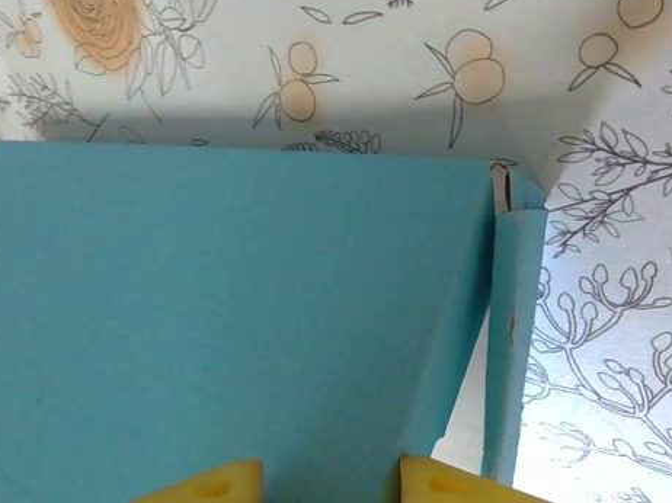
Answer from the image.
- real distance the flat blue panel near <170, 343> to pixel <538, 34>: 95 millimeters.
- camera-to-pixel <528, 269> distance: 120 millimeters.
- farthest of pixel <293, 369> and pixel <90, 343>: Pixel <90, 343>.
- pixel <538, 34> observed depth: 106 millimeters.
